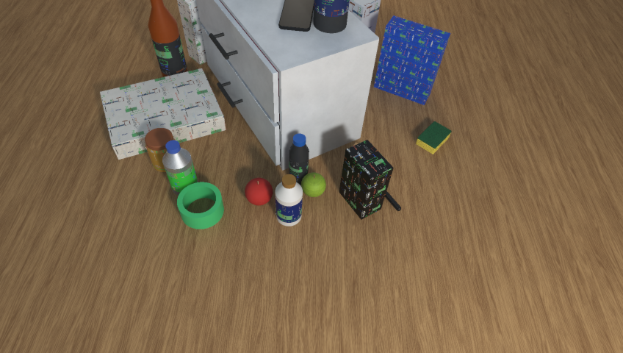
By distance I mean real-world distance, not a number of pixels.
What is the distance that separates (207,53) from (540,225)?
102.6 cm

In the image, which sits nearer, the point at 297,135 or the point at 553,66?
the point at 297,135

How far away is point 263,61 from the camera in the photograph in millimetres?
908

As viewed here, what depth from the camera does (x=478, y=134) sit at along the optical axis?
1234 mm

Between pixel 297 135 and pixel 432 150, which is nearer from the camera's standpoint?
pixel 297 135

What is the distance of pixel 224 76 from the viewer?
1232 mm

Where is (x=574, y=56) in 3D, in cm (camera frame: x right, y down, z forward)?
(90.2, -41.1, 148.4)

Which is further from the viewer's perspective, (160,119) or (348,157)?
(160,119)

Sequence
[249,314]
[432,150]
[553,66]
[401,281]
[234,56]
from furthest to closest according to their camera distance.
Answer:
[553,66] > [432,150] > [234,56] > [401,281] > [249,314]

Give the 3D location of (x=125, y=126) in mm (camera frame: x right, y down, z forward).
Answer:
(-480, -128, 1117)

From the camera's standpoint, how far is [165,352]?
2.737ft

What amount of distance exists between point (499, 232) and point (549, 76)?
2.204ft

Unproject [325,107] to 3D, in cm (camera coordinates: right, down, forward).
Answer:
(3.2, -16.3, 102.8)

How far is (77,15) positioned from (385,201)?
1.25 metres

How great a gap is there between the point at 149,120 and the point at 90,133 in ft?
0.59

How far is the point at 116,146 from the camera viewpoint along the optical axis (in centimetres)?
108.5

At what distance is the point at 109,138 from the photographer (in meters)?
1.16

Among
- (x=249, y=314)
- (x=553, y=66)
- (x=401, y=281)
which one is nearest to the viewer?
(x=249, y=314)

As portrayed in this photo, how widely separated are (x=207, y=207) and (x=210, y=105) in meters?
0.30

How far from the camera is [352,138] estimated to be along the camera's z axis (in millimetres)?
1185

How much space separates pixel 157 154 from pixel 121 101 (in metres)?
0.25

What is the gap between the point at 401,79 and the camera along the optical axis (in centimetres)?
126.9

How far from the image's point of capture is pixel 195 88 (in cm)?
121.9
